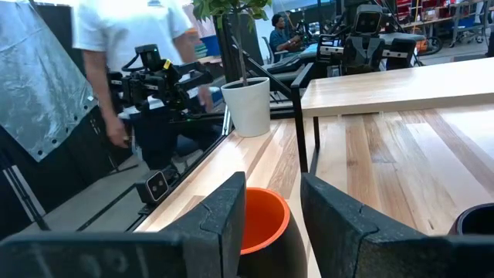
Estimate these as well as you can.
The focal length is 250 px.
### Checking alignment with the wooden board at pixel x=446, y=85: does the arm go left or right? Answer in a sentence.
The lateral correction needed for the wooden board at pixel x=446, y=85 is to the right.

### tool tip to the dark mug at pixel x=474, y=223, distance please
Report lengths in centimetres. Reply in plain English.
Straight-line range from the fingertips to the dark mug at pixel x=474, y=223: 16.7 cm.

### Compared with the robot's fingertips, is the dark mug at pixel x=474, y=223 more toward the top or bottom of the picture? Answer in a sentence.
The dark mug at pixel x=474, y=223 is closer to the bottom edge than the robot's fingertips.

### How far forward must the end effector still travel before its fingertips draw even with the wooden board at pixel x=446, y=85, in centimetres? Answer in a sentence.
To be level with the wooden board at pixel x=446, y=85, the gripper must still advance 22.8 cm.

